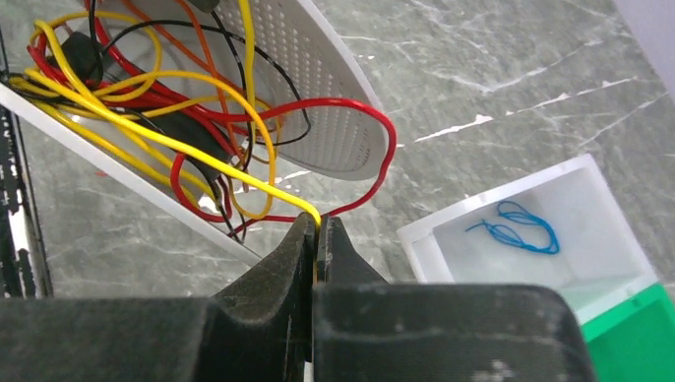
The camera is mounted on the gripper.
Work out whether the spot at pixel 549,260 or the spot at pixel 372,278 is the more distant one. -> It's the spot at pixel 549,260.
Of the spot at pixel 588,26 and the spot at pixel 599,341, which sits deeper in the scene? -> The spot at pixel 588,26 is further.
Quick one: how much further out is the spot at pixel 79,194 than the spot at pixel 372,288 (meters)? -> My estimate is 0.305 m.
